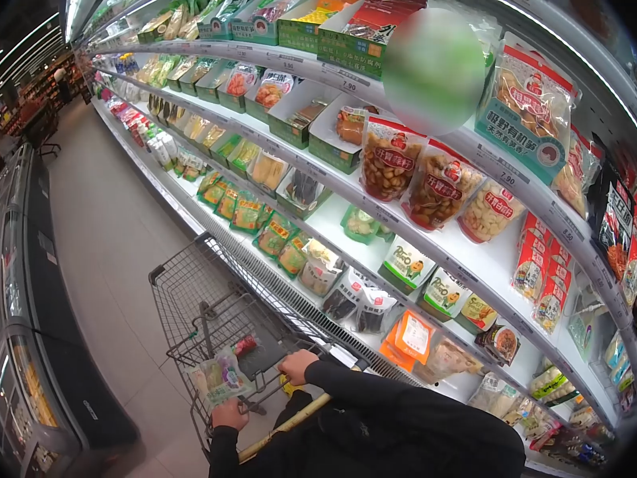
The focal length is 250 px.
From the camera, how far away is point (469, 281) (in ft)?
1.602

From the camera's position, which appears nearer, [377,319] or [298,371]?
[298,371]

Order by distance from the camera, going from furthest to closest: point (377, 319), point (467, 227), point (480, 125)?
1. point (377, 319)
2. point (467, 227)
3. point (480, 125)

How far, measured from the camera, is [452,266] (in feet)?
1.660

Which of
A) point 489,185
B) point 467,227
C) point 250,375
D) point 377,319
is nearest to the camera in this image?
point 489,185

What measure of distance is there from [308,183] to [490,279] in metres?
0.652

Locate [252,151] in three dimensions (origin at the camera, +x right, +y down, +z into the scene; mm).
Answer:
(-285, -383, 998)

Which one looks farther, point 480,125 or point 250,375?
point 250,375

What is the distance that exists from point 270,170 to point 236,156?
240mm

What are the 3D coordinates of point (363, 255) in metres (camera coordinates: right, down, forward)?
(0.154, 0.057, 0.832)

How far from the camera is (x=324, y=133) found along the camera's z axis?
631 mm

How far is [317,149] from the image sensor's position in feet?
1.954

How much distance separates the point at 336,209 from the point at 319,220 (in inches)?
3.17

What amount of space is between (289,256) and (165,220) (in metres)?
1.391

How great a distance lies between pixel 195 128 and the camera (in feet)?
3.522

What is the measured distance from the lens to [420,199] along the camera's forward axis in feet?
1.608

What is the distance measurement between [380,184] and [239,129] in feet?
1.547

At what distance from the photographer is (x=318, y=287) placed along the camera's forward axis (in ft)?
3.441

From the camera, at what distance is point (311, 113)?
66.1 cm

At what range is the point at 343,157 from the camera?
0.553m

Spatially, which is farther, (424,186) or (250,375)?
(250,375)

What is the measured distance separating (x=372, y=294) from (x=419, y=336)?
10.67 inches

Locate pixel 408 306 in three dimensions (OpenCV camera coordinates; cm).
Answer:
(30.6, 22.7, 77.4)
